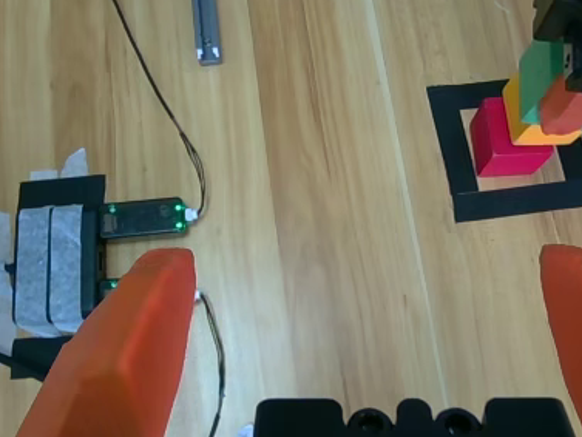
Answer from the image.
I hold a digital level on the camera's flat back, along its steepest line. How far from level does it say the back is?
about 16 deg

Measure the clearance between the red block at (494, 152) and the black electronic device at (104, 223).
about 189 mm

